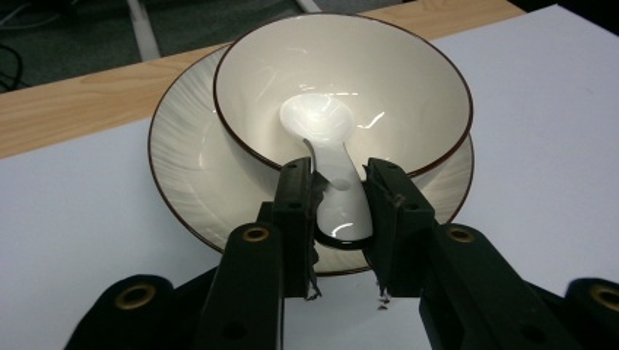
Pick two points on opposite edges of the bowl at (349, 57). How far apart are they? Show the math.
True size ≈ 11.2 cm
Edges: (215, 82), (472, 107)
Size in the image = √((472 - 215)² + (107 - 82)²) = 258 px
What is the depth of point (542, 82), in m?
0.27
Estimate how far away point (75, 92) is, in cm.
25.9
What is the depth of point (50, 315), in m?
0.14
